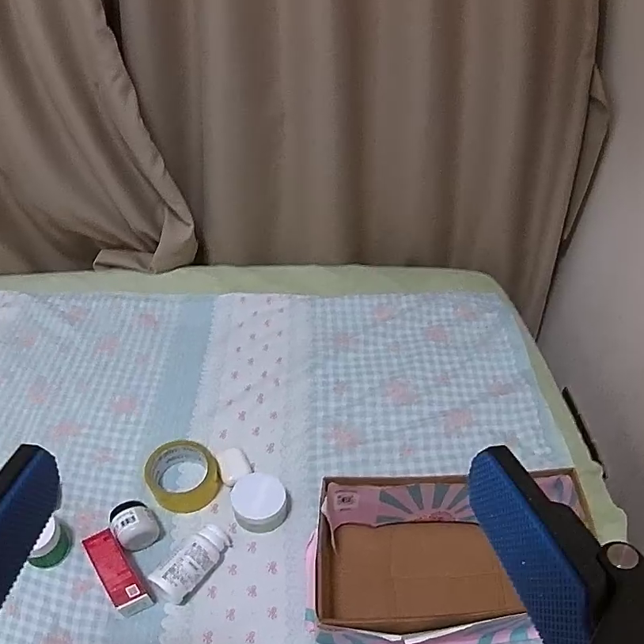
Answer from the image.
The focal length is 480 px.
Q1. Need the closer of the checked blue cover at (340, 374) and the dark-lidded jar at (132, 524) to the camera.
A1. the dark-lidded jar

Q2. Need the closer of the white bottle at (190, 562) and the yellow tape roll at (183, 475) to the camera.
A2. the white bottle

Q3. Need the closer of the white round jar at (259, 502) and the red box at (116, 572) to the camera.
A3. the red box

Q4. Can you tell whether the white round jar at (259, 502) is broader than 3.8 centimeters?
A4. yes

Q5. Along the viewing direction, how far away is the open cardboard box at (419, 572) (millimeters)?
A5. about 494 millimeters

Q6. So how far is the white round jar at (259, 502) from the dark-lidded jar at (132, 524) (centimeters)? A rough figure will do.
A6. about 16 centimeters

